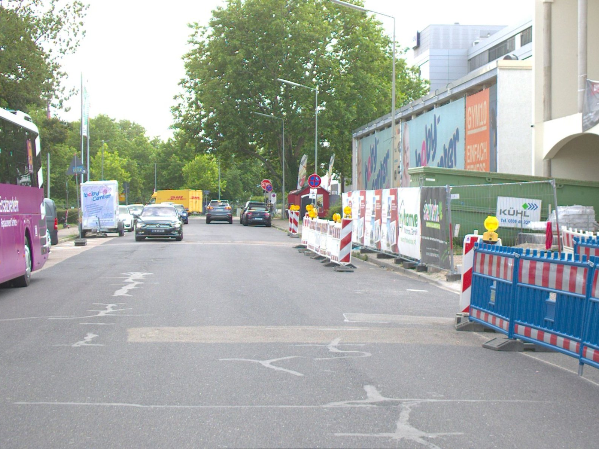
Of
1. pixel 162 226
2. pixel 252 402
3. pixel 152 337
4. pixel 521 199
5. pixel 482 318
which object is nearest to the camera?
pixel 252 402

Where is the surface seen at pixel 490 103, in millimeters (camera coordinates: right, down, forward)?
(8562, -5411, 57464)

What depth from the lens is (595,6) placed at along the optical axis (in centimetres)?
4212

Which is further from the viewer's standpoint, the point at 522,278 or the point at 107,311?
the point at 107,311

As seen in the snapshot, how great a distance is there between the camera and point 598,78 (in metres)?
42.1

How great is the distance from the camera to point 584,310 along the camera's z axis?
487 inches

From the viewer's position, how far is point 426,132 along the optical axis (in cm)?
7413

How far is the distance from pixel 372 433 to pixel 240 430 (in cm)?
87

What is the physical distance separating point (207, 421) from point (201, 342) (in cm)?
483

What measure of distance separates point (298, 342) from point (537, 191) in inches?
1141

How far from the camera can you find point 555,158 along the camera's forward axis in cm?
4662

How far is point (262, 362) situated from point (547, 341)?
3212 mm

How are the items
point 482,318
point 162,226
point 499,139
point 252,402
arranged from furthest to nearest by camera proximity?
point 499,139 → point 162,226 → point 482,318 → point 252,402

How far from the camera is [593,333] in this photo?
1191cm

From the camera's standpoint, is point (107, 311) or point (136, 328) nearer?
point (136, 328)

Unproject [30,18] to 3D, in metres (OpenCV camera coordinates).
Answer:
(-16.61, -12.62, 79.16)

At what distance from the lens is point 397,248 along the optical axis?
37354mm

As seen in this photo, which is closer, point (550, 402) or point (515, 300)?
point (550, 402)

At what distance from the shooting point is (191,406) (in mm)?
9381

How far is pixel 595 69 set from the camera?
138ft

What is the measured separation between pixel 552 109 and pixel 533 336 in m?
34.0

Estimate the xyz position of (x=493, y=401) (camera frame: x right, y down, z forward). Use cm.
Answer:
(146, 133, 970)

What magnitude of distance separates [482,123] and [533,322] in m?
46.2
